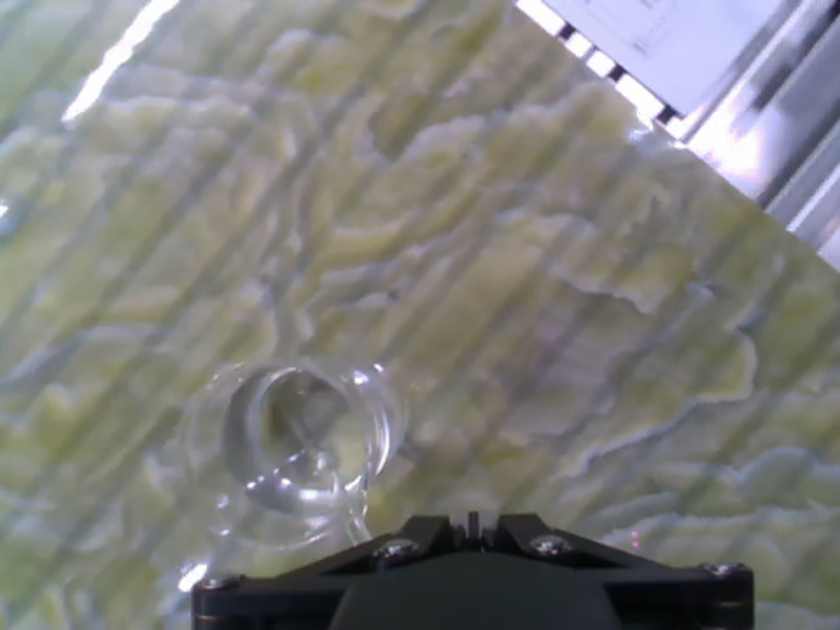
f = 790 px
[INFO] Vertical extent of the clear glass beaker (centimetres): 4
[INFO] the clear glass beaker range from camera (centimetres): 50
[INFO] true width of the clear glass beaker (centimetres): 14
